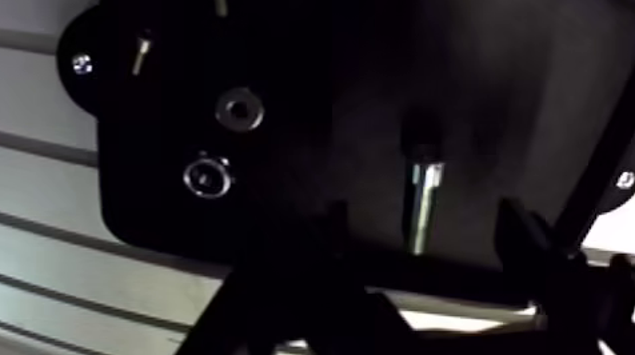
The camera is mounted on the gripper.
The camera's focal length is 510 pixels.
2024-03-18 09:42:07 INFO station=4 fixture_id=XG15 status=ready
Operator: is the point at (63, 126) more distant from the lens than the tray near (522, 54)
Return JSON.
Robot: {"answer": true}
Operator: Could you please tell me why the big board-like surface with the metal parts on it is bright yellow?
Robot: It isn't yellow; it's black or very dark.
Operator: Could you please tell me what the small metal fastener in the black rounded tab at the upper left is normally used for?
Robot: It is normally used to hold parts firmly together or fix them in place.
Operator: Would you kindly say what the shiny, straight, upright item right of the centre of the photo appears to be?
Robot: It appears to be a metal pin or rod, possibly a bolt.
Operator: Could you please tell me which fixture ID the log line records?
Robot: The fixture ID is XG15.
